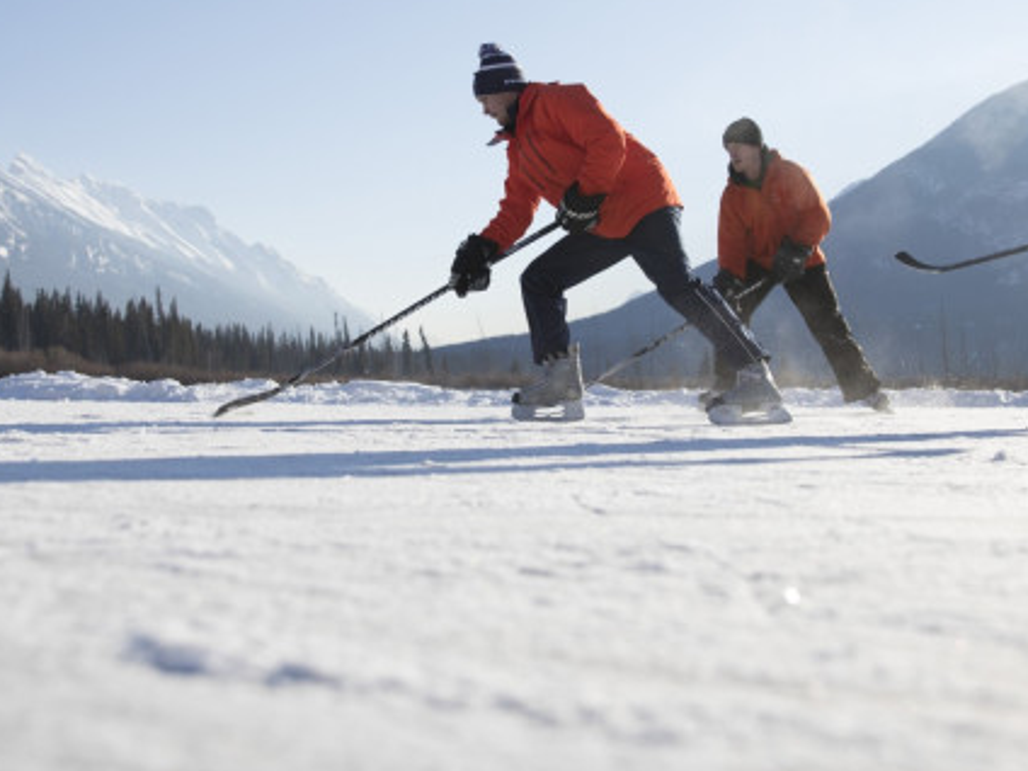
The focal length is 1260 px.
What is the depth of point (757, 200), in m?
5.772
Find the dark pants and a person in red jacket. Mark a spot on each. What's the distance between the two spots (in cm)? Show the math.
Dark pants: at (655, 267), depth ~ 465.8 cm
Person in red jacket: at (597, 238), depth ~ 471.7 cm
Gap in the image plane ~ 23.7 cm
Depth gap = 471.7 - 465.8 = 5.9 cm
Straight-line distance = sqrt(gap in the image plane**2 + depth gap**2) = sqrt(23.7**2 + 5.9**2) = 24.4 cm
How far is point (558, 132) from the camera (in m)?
4.549
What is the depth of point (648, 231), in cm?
464.0
